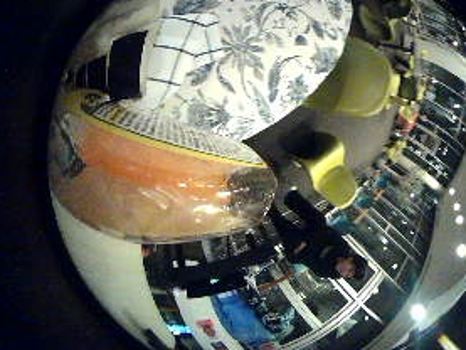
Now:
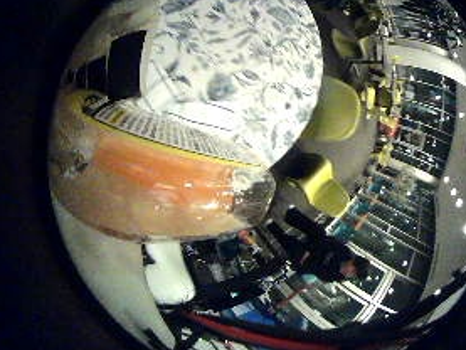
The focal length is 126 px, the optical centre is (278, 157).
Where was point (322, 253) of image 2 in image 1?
[319, 247]
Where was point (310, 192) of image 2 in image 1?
[315, 176]
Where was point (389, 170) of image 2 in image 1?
[398, 168]
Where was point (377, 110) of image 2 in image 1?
[399, 100]
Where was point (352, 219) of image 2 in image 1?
[353, 211]
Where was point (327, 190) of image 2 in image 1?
[333, 177]
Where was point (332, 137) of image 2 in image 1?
[353, 110]
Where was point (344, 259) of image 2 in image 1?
[341, 256]
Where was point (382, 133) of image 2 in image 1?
[398, 128]
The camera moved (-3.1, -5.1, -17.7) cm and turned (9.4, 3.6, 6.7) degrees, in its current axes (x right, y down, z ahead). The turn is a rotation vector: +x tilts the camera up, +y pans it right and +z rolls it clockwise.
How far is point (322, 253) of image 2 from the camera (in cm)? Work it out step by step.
Match in image 1: (319, 247)
Lens distortion: too large to triangulate
Depth by eye ≈ 109.4 cm
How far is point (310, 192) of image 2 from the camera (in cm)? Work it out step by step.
Match in image 1: (315, 176)
Lens distortion: small
Without the rotation = (315, 176) rotated by (-9.4, -3.6, -6.7) degrees = (311, 193)
Shift in x = 311 - 310 = 1 px, too small to triangulate
Depth by eye ≈ 166.9 cm
